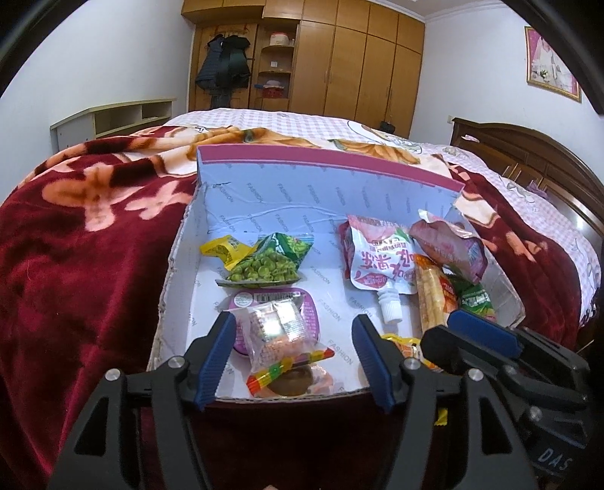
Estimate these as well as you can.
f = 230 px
What distance separates point (x=448, y=257) from the camera, in feet? Answer: 0.5 feet.
checking depth order, point (x=403, y=88) or point (x=173, y=200) nearer the camera? Answer: Point (x=173, y=200).
Which of point (x=342, y=431) and point (x=366, y=66) is at the front, depth-wise? Answer: Point (x=342, y=431).
What's the distance between point (x=342, y=431) and point (x=173, y=200), in feet? Answer: 0.9 feet.
How far does point (x=251, y=100) lie from the point of view of this shot, in feet? Answer: 8.4 feet.
Tell me the distance from the viewpoint to point (x=369, y=84). (Unit: feet) Answer: 6.8 feet.
